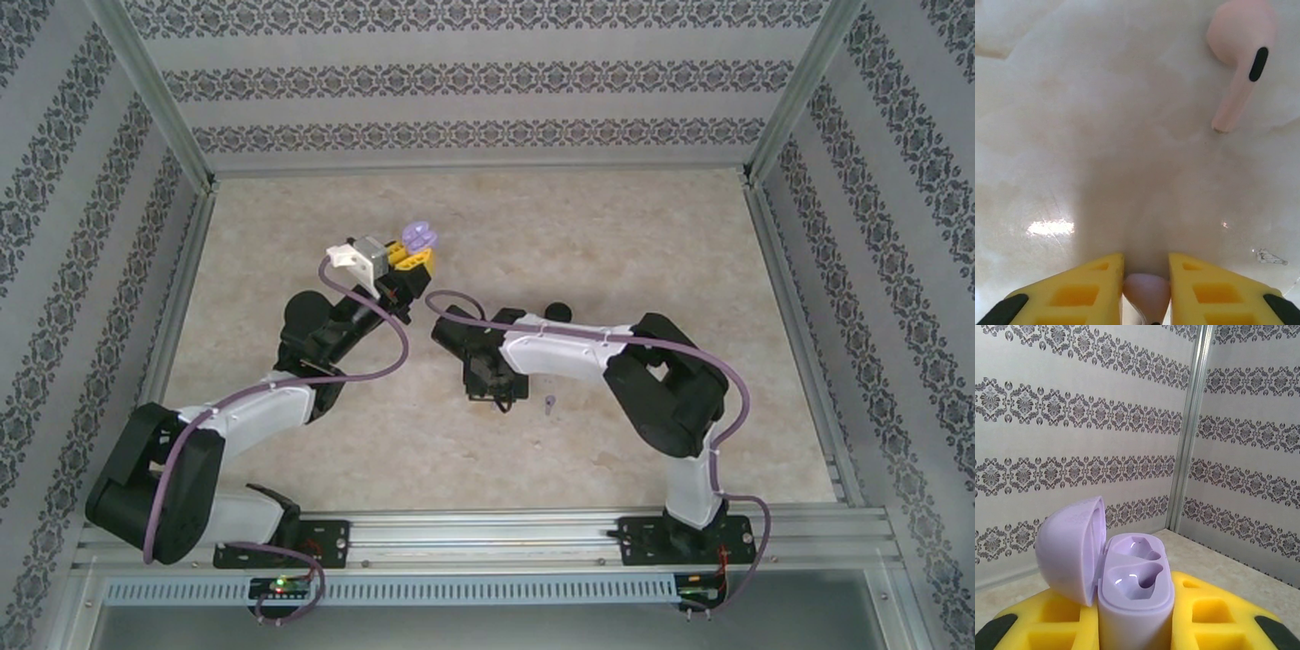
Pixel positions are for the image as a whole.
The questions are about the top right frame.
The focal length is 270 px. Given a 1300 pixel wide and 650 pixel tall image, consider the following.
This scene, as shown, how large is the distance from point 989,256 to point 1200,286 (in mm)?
73

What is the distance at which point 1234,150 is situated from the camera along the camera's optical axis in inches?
3.18

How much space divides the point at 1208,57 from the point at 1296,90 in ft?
0.091

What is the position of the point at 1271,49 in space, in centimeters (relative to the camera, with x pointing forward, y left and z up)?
(7.3, -3.7, 3.1)

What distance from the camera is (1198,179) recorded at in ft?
0.275

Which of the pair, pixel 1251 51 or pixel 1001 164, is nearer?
pixel 1251 51

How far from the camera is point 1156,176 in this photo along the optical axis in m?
0.084

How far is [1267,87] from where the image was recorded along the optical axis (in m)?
0.075

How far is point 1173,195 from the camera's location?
8.5cm

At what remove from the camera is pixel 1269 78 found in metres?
0.075

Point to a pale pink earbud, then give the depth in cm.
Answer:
[1146, 292], 8.5 cm

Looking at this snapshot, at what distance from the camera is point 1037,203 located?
88mm

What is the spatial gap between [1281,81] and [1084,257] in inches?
3.30

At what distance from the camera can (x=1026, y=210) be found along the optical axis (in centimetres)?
8.9

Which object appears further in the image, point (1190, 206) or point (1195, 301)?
point (1190, 206)

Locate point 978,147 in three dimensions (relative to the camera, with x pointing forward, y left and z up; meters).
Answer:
(0.084, 0.049, 0.005)

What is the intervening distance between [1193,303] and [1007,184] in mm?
66
